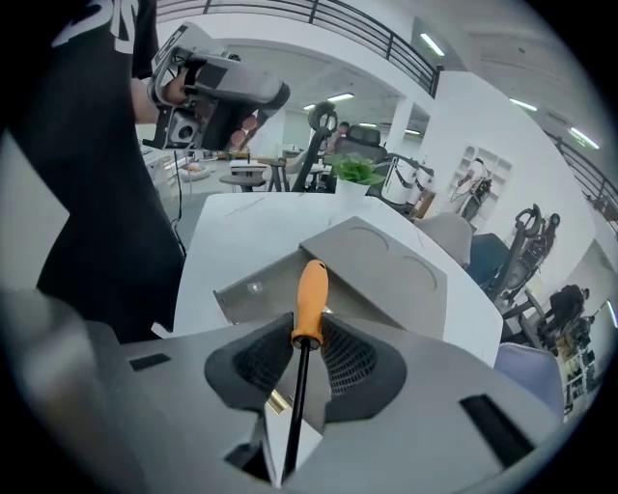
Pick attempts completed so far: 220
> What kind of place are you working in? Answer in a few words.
A bright, open office or workshop
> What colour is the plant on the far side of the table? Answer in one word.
Green
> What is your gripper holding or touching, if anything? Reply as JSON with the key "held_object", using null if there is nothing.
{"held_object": "screwdriver"}
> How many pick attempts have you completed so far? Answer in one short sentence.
I have completed 220 pick attempts so far.
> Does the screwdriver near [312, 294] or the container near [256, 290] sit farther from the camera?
the container
